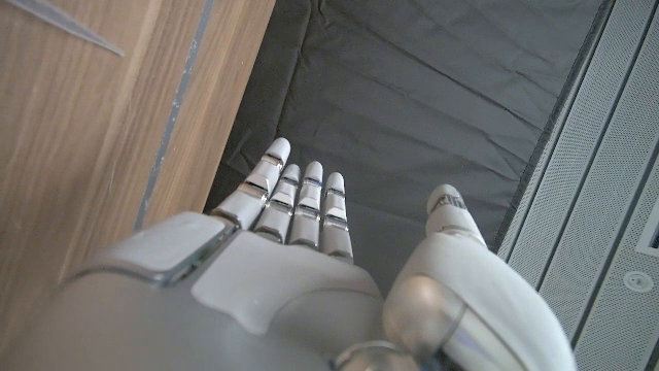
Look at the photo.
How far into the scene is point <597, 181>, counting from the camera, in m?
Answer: Approximately 1.130 m
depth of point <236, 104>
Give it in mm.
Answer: Approximately 486 mm
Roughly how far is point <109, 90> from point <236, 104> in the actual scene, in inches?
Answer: Approximately 13.3 in
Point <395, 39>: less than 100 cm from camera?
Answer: Yes
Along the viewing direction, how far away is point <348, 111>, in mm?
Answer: Approximately 577 mm
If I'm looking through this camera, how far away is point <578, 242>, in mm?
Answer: Approximately 1114 mm
